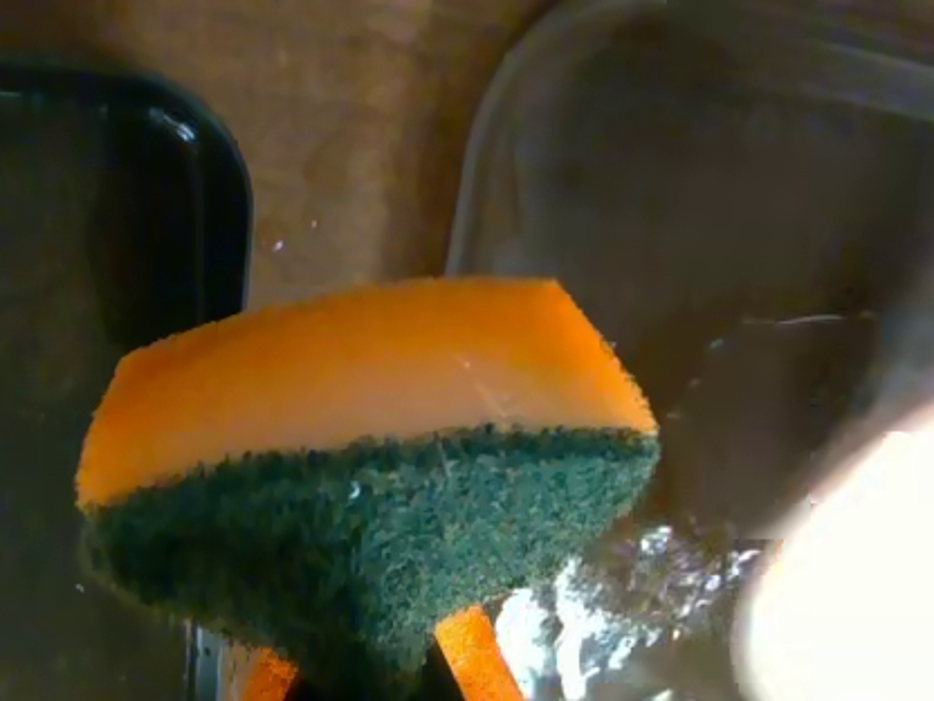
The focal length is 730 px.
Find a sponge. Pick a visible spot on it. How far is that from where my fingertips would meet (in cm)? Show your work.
Where the fingertips would meet: at (373, 664), depth: about 9.5 cm
Sponge: at (367, 448), depth: about 6.5 cm
Forward = object depth - fingertip depth = 6.5 - 9.5 = -3.0 cm
Right of the fingertips: about 0.0 cm
Down from the fingertips: about -3.0 cm
Total distance = sqrt(forward^2 + right^2 + down^2) = sqrt((-3.0)^2 + 0.0^2 + (-3.0)^2) = 4.2 cm
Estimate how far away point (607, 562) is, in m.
0.27
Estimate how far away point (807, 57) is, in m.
0.21
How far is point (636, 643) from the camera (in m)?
0.28
